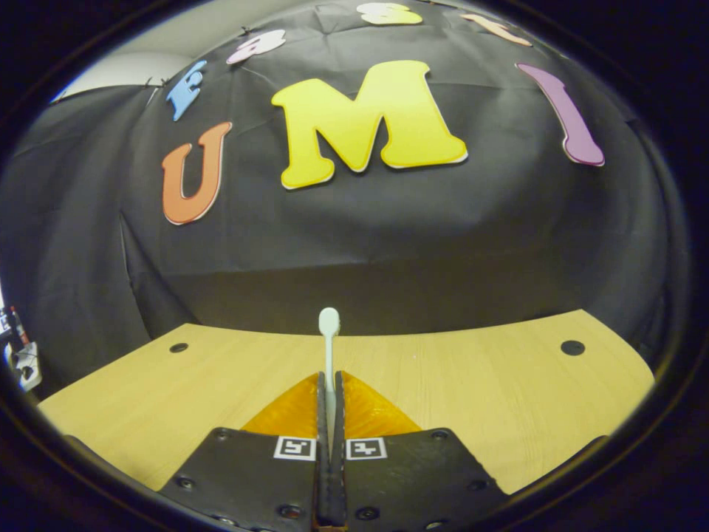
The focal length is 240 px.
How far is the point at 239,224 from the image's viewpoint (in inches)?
19.75

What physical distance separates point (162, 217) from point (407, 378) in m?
0.776

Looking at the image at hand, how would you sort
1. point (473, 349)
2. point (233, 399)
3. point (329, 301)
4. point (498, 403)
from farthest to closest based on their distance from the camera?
1. point (329, 301)
2. point (473, 349)
3. point (233, 399)
4. point (498, 403)

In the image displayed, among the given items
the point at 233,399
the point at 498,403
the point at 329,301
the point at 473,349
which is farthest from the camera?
the point at 329,301

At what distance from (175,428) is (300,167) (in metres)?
0.532

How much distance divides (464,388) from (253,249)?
1.613ft

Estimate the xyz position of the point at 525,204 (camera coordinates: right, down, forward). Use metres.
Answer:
(0.310, -0.134, 0.347)

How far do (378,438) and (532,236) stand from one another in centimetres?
45.2

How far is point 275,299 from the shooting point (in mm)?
512

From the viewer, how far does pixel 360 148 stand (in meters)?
0.401

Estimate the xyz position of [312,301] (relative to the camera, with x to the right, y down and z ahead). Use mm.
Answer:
(-85, 80, 489)

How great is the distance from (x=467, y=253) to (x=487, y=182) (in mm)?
149

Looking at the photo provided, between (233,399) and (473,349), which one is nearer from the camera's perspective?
(233,399)

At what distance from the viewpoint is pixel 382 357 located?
36.5cm

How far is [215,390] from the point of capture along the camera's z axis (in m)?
0.261

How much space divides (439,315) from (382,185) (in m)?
0.288

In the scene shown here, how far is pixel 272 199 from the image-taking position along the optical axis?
0.470 meters

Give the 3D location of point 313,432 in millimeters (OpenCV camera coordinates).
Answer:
(-14, 72, 72)

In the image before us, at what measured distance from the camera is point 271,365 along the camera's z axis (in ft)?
1.123

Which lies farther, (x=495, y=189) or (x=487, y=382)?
(x=495, y=189)

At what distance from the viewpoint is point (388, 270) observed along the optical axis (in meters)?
0.438

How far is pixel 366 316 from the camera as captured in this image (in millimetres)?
467
